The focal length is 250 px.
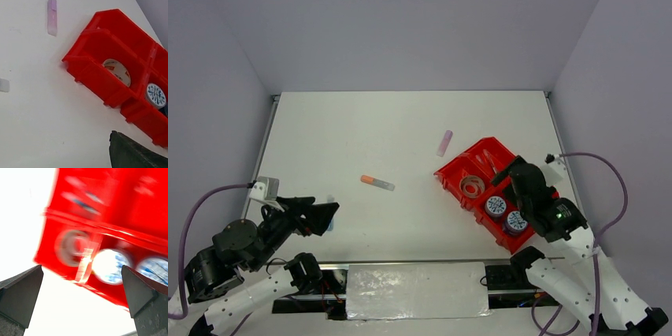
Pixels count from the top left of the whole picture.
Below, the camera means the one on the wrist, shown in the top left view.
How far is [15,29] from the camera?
22.18 inches

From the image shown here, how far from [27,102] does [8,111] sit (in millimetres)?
47

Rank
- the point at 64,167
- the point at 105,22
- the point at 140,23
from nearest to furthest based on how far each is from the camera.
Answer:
the point at 64,167, the point at 105,22, the point at 140,23

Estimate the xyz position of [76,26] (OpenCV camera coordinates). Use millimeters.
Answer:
(-23, -153, 698)

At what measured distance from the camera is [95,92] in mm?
604

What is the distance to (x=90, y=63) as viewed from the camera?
54.3cm

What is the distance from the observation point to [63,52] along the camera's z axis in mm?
617

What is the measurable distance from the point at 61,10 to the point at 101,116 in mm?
312

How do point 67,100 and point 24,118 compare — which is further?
point 67,100

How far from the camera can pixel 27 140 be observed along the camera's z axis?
442 mm

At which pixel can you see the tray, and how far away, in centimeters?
(91,66), 54.8 centimeters

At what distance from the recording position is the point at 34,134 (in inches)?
17.96

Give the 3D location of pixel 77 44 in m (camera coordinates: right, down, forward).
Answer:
(-0.017, -0.091, 0.609)

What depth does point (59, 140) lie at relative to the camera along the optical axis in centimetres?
48.3

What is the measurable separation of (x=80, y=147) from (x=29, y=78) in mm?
175

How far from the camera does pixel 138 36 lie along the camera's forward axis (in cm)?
73.0

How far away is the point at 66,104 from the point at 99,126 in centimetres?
9.0

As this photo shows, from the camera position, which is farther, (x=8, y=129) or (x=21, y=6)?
(x=21, y=6)
